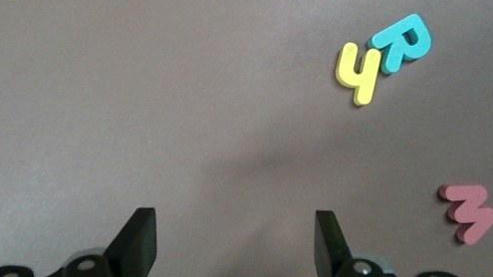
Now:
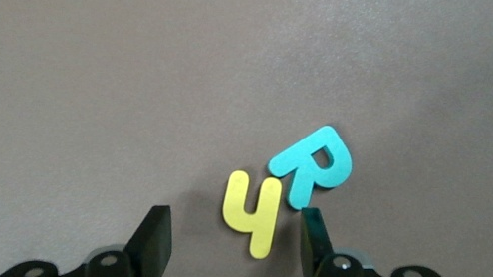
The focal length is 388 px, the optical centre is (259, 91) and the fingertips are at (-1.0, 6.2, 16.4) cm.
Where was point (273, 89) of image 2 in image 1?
out of view
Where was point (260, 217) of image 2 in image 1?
[365, 76]
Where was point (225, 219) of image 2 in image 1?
[339, 76]
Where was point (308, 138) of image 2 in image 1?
[400, 22]
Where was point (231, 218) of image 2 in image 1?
[344, 75]
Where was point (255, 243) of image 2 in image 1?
[361, 94]
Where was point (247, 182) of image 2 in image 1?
[356, 51]
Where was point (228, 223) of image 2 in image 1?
[341, 79]
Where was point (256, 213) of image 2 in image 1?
[362, 73]
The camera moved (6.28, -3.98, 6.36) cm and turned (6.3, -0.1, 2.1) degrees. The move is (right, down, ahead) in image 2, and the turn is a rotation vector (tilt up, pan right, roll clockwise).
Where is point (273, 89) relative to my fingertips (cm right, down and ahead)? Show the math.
Same point in image 1: out of view, so can't triangulate
Depth by eye ≈ 18.1 cm
Right of the camera = (x - centre x) * depth / focal length = (273 - 259) * 18.1 / 388 = 0.7 cm
Down from the camera = (y - centre y) * depth / focal length = (89 - 91) * 18.1 / 388 = -0.1 cm
Offset = (right, down, depth) - fingertips = (0.7, -0.1, 18.1) - (-1.0, 6.2, 16.4) = (1.7, -6.3, 1.7) cm
Between the fingers? no
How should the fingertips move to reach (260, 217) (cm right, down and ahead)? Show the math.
Same point in image 1: (365, 76)
Lens distortion: small
With the camera's turn undone = (365, 76) rotated by (-6.3, 0.1, -2.1) degrees = (366, 115)
Disparity in x = 366 - 260 = 106 px
Pixels from centre = 366 - 259 = 107 px
Depth = (focal length * move right - pixels from centre * move ahead) / disparity = (388 * 6.28 - 107 * 6.36) / 106 = (2436.64 - 680.52) / 106 = 1756.12 / 106 = 16.6 cm
Right of the camera = (x - centre x) * depth / focal length = (260 - 259) * 16.6 / 388 = 0.0 cm
Down from the camera = (y - centre y) * depth / focal length = (217 - 91) * 16.6 / 388 = 5.4 cm
Offset = (right, down, depth) - fingertips = (0.0, 5.4, 16.6) - (-1.0, 6.2, 16.4) = (1.0, -0.8, 0.2) cm
Between the fingers? yes
